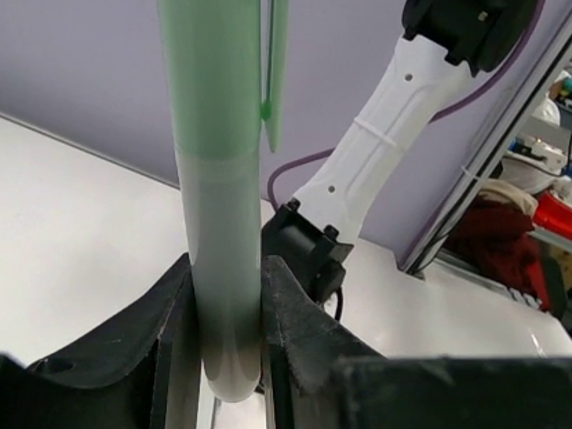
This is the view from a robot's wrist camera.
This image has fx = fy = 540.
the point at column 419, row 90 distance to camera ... 473 mm
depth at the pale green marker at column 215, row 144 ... 86 mm
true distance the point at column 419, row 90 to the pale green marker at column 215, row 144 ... 419 mm
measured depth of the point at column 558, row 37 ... 714 mm
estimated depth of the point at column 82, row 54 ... 737 mm
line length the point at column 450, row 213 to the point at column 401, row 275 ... 120 mm
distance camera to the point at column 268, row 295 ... 110 mm
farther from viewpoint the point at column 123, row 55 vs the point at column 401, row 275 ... The point at column 401, row 275
